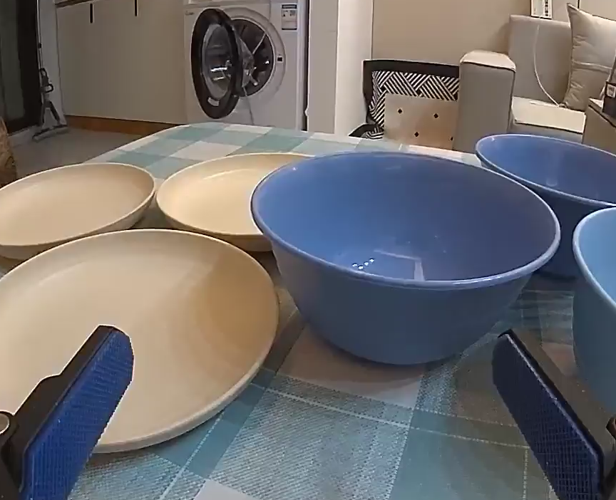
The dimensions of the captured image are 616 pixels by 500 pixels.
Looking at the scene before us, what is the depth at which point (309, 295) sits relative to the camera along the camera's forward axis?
0.650 feet

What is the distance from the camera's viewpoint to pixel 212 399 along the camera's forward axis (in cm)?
20.8

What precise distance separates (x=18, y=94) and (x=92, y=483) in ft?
9.422

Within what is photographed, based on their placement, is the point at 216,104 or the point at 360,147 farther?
the point at 216,104

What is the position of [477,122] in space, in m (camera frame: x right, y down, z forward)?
(0.570, -0.419, 1.344)

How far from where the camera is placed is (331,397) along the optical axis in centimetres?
21.9

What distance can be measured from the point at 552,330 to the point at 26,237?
1.481 ft

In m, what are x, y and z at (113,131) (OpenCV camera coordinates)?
(-1.205, -0.711, 2.435)

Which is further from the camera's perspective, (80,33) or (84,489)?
(80,33)

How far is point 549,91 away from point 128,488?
209.3 cm

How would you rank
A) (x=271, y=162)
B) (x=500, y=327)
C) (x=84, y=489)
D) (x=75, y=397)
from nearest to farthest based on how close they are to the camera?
(x=75, y=397), (x=84, y=489), (x=500, y=327), (x=271, y=162)

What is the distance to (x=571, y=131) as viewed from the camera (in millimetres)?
1213

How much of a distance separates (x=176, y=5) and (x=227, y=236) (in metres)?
2.066

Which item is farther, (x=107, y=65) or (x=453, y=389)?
(x=107, y=65)

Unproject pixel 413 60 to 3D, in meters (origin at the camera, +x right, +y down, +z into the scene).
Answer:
(0.544, -0.958, 2.035)

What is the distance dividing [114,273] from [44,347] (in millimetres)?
85

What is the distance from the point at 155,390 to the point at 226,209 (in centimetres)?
23.3

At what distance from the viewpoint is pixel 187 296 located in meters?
0.282

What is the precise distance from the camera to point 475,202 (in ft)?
0.908

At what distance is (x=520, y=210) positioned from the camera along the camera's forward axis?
9.69 inches

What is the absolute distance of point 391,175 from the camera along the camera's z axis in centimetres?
30.2

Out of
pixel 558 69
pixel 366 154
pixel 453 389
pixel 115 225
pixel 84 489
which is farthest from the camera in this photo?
pixel 558 69

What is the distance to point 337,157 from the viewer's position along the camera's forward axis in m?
0.296
